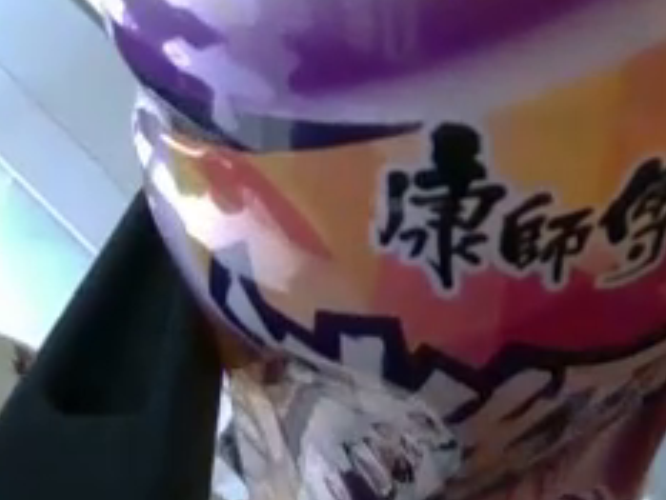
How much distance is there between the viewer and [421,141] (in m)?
0.07

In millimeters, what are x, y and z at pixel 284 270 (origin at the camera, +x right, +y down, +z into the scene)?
(-4, 2, 78)

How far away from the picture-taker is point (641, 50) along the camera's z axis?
6.2 cm

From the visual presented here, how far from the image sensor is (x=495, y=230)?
71mm

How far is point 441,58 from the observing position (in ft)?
0.20

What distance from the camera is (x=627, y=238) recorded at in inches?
2.89

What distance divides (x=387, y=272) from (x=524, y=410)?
2.1 cm

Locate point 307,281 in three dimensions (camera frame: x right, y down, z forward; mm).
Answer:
(-2, 2, 78)

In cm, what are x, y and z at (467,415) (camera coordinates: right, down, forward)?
(1.2, 1.5, 8.5)

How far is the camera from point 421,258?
73mm

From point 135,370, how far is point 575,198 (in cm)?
4.5

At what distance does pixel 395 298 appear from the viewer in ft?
0.25

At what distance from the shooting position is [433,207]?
2.73 inches

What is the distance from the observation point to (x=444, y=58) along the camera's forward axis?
61 mm
